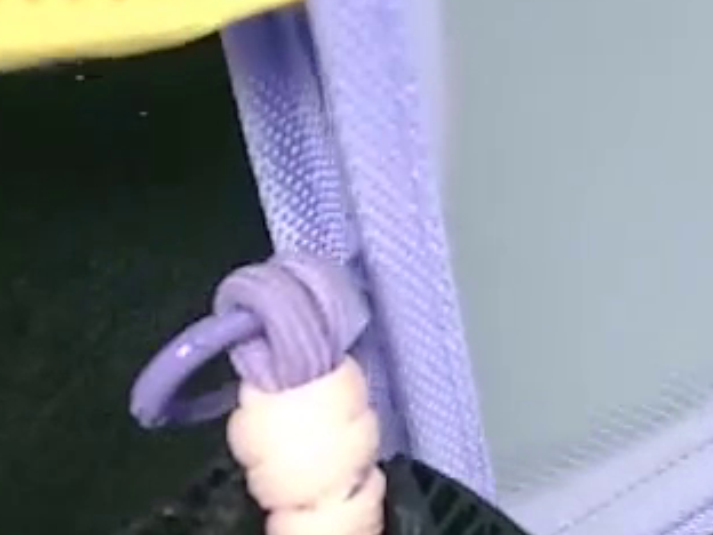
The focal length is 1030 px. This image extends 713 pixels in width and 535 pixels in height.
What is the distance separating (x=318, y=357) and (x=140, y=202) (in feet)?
0.339

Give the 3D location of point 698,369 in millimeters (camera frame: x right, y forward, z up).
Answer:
(76, 228, -23)

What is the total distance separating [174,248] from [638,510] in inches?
4.73

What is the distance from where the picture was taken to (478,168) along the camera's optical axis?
0.678 feet

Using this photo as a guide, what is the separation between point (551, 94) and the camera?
20.7 cm

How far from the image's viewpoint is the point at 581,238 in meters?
0.215

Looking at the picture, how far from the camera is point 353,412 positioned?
114mm

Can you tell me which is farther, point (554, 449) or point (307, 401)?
point (554, 449)

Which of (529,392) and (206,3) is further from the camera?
(529,392)

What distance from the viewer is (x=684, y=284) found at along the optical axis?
22.3cm

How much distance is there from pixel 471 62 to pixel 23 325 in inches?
3.99

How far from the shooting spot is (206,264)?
209 millimetres

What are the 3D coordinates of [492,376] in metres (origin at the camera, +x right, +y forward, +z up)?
(0.029, 0.217, -0.023)

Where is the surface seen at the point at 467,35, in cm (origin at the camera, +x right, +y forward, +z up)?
(2.1, 20.0, 4.4)

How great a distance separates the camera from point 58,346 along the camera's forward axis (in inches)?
8.22

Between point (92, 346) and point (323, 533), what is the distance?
0.357ft

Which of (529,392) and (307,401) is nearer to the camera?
(307,401)

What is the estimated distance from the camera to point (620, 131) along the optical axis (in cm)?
21.2

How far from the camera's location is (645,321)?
0.733ft

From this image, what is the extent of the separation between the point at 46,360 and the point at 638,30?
0.441 feet

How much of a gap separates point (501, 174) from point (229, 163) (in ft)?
0.177
